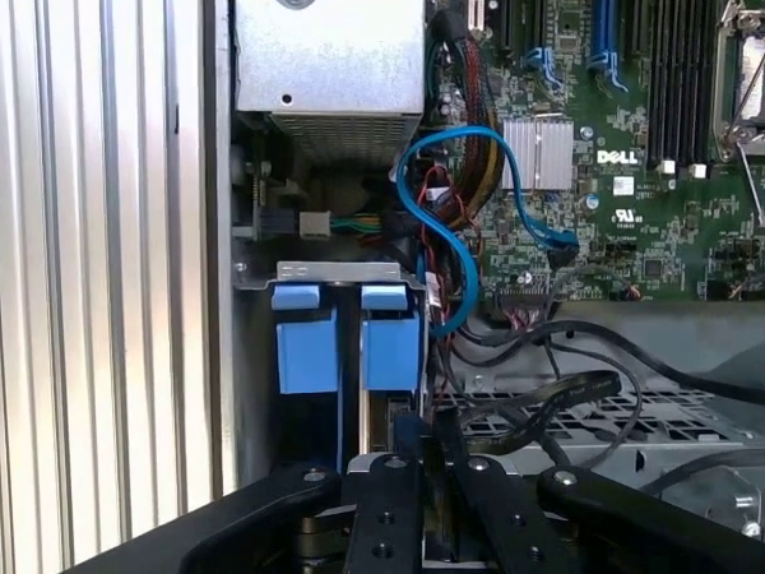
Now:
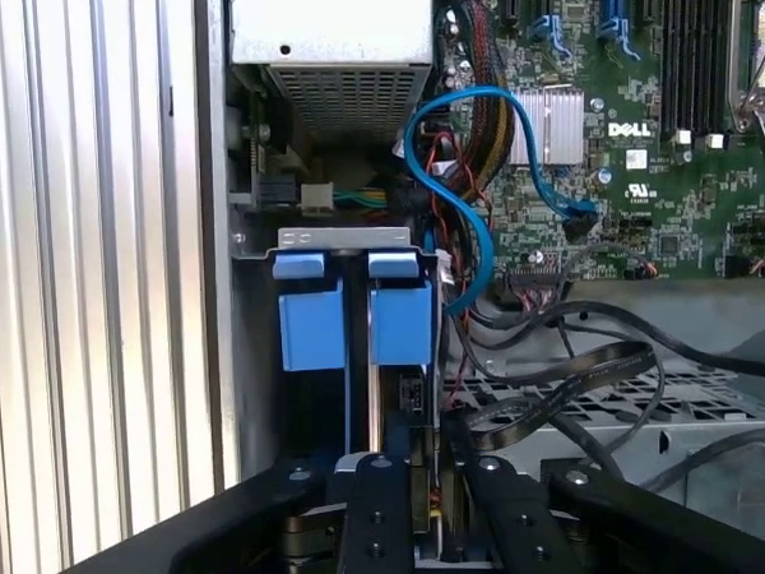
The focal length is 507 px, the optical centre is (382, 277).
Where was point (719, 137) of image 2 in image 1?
[702, 167]
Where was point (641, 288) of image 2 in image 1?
[626, 309]
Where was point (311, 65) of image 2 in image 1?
[311, 113]
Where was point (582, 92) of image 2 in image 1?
[572, 121]
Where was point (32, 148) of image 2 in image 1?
[42, 164]
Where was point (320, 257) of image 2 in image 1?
[316, 288]
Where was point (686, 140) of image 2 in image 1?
[670, 170]
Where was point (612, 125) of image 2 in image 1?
[601, 153]
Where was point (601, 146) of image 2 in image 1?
[589, 172]
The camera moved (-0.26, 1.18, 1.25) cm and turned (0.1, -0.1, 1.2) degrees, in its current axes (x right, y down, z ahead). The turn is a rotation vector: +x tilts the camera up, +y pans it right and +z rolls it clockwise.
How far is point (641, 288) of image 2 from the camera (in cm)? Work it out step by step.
Same point in image 1: (626, 309)
Lens distortion: small
Corrected for the turn = (626, 309) rotated by (-0.1, 0.1, -1.2) degrees = (628, 305)
Disparity in y = 305 - 288 = 17 px
Pixels from centre = 305 - 277 = 28 px
Depth = (focal length * move down - pixels from centre * move ahead) / disparity = (507 * 1.18 - 28 * 1.25) / 17 = (598.26 - 35) / 17 = 563.26 / 17 = 33.1 cm
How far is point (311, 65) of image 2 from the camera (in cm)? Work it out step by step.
Same point in image 1: (311, 113)
Lens distortion: small
Corrected for the turn = (311, 113) rotated by (-0.1, 0.1, -1.2) degrees = (309, 116)
Disparity in y = 116 - 65 = 51 px
Pixels from centre = 116 - 277 = -161 px
Depth = (focal length * move down - pixels from centre * move ahead) / disparity = (507 * 1.18 - (-161) * 1.25) / 51 = (598.26 - (-201.25)) / 51 = 799.51 / 51 = 15.7 cm
